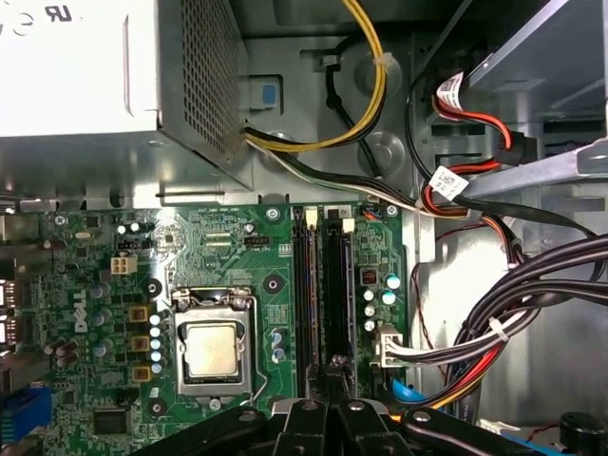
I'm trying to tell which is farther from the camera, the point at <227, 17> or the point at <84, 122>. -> The point at <227, 17>
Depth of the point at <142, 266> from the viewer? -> 23.5cm
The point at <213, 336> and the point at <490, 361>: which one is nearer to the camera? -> The point at <490, 361>
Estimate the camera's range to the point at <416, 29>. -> 23.5cm
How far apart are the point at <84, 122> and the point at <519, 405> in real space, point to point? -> 29.2cm
